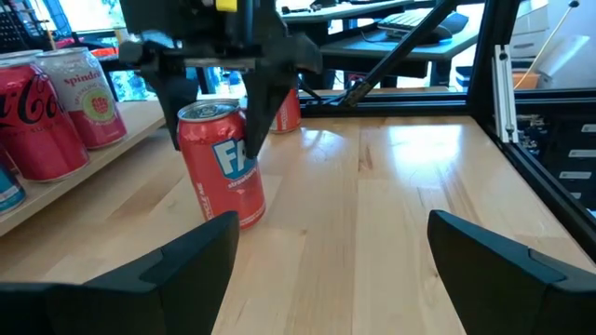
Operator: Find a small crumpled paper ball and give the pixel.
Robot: No small crumpled paper ball in view
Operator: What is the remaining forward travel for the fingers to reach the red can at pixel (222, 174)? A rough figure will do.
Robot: 6 in
